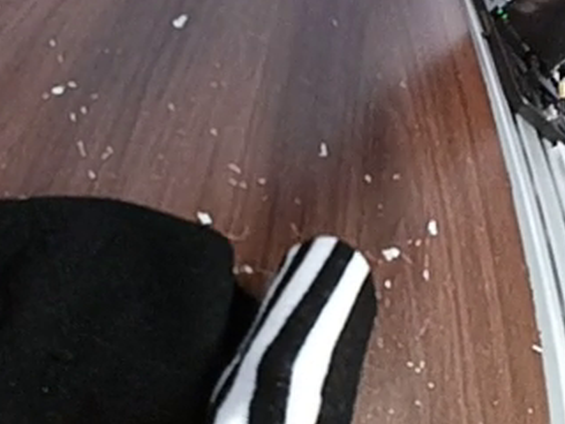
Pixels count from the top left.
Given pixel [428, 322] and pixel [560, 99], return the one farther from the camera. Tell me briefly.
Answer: Pixel [560, 99] is deeper.
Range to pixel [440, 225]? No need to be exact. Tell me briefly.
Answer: 22 cm, roughly.
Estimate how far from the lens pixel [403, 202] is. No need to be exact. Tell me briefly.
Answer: That's 21 cm.
